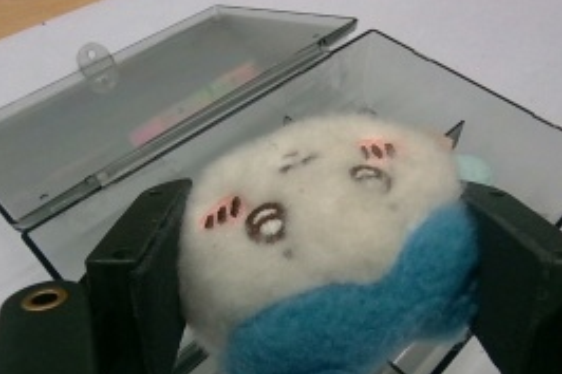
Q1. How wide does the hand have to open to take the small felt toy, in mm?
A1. Just about 56 millimetres.

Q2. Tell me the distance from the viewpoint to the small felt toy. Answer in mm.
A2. Close to 70 millimetres.

